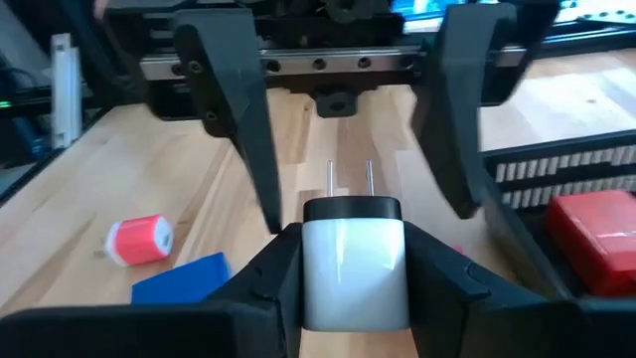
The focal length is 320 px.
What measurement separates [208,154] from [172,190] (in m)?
0.060

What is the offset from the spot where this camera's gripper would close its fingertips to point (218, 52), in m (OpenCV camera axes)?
(-0.047, -0.063, 0.002)

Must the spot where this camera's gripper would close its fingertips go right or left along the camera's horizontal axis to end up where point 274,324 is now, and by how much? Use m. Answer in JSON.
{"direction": "left", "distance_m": 0.020}

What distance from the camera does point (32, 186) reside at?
0.354 meters

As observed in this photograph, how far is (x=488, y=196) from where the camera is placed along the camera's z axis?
0.189 meters

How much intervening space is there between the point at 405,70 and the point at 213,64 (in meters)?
0.085

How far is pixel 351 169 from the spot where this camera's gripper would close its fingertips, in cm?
19.5

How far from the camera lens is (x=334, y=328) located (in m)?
0.078

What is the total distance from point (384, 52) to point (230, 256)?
0.181 meters

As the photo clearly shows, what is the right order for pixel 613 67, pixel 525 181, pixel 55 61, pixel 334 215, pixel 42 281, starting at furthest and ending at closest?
pixel 55 61 → pixel 613 67 → pixel 42 281 → pixel 525 181 → pixel 334 215

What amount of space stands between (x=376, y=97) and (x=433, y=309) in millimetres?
352

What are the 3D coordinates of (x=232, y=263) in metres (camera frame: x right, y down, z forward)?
(-0.068, 0.061, 0.237)

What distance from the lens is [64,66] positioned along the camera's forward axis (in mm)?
415

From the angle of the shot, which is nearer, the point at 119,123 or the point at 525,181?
the point at 525,181

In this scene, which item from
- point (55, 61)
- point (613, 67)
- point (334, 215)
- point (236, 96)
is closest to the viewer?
point (334, 215)

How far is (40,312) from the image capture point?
3.4 cm

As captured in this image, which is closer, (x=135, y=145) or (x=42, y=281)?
(x=42, y=281)

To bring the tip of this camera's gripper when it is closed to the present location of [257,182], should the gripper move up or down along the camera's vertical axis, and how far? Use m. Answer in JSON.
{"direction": "up", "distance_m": 0.018}

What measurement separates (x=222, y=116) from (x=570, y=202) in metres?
0.209

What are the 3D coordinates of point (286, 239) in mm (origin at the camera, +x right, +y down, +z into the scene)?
(-10, 16, 90)

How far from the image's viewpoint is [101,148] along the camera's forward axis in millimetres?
397

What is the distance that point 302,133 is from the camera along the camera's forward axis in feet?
1.183

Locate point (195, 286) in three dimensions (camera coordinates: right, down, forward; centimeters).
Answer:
(-8.3, 6.9, 20.6)

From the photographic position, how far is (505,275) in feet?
0.653

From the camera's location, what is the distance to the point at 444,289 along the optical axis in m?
0.069

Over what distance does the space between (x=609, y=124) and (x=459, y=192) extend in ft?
0.988

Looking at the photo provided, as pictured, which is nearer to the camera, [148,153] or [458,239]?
[458,239]
